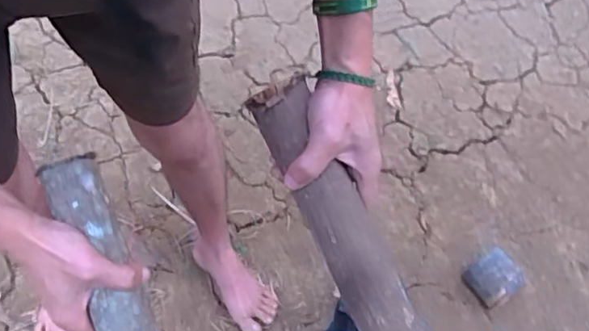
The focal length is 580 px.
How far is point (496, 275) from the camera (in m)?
1.097
